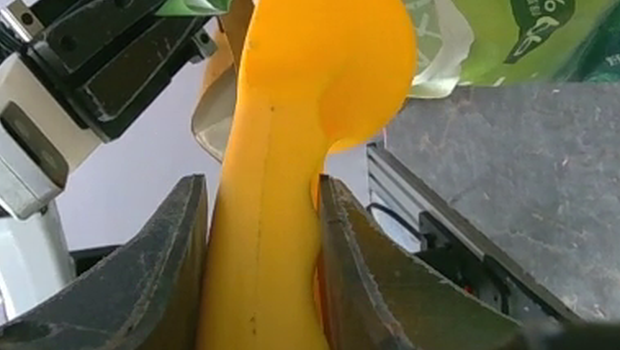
The range from the camera to the orange scoop at pixel column 310, row 38 is 17 centimetres.
The 3D distance between pixel column 280, row 74 and pixel column 437, row 144 comes to 67 centimetres.
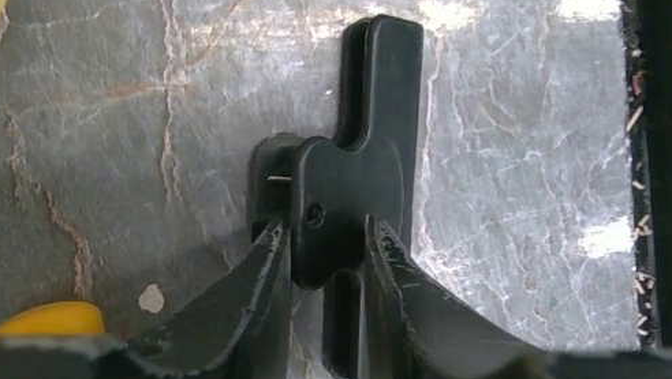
The range from the camera to the flat black clip at pixel column 381, row 92 is 15 centimetres.
The 3D distance between the flat black clip at pixel column 381, row 92 and pixel column 228, row 232 comes to 5 centimetres.
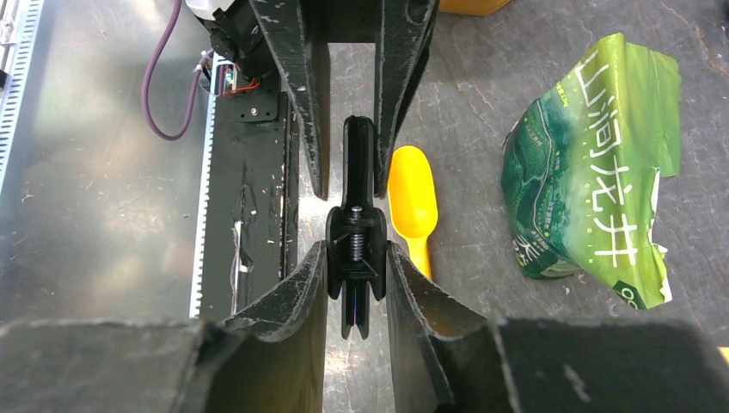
The range from the camera to the orange scoop at pixel column 413, row 202 is 47 centimetres.
The 3D distance between the orange scoop at pixel column 413, row 202 and the black clip at pixel column 359, row 172 comes to 32 centimetres.
